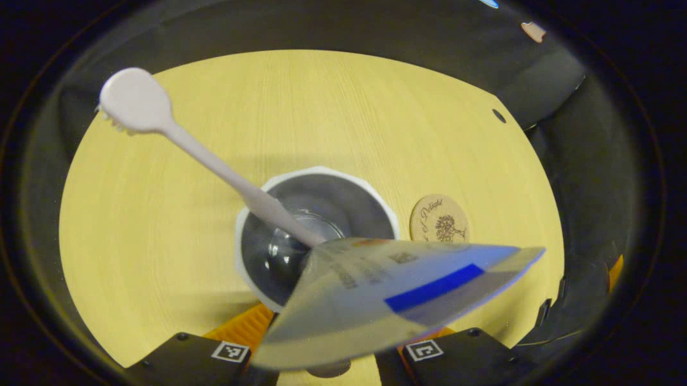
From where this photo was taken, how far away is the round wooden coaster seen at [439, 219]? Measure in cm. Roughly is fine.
21 centimeters

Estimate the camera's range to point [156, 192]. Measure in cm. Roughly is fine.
15 centimeters

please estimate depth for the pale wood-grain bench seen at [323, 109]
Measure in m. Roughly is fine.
0.23 meters

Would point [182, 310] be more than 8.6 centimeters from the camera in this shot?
yes

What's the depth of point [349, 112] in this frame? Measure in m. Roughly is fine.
0.24 meters

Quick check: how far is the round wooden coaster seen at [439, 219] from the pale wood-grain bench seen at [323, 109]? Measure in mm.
198 millimeters

